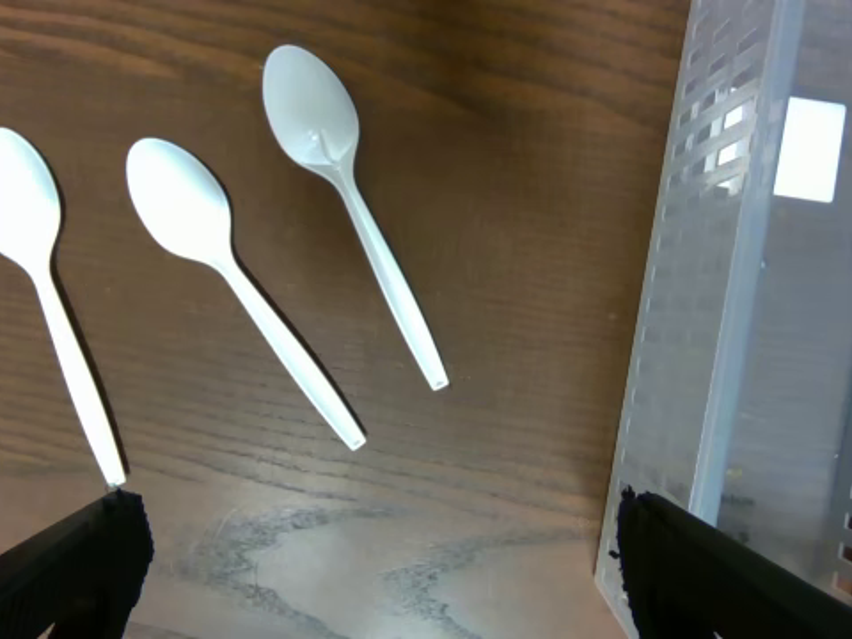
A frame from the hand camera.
Query: A person stands opposite the camera, facing it. Is 'reach right from the white spoon at [178, 194]' the right advice for getting the white plastic utensil at [15, 197]?
Result: yes
Query: If some code reports x(the white plastic utensil at [15, 197]) < x(the white spoon at [178, 194]) for this photo, which way across the image, right or left, does its x-axis run?
Result: right
